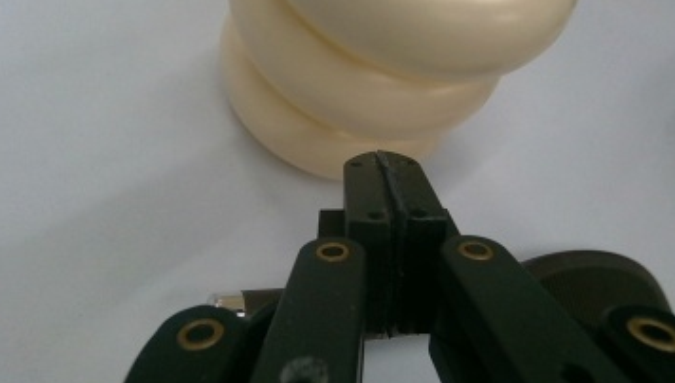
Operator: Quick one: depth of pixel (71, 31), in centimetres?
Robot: 16.2 cm
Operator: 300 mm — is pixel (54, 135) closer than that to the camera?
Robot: yes
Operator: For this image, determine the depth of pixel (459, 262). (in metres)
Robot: 0.071 m
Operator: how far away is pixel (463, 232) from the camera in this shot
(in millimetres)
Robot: 185 mm
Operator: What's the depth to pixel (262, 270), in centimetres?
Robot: 14.9 cm
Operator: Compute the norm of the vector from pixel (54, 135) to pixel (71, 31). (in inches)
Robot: 1.9 in
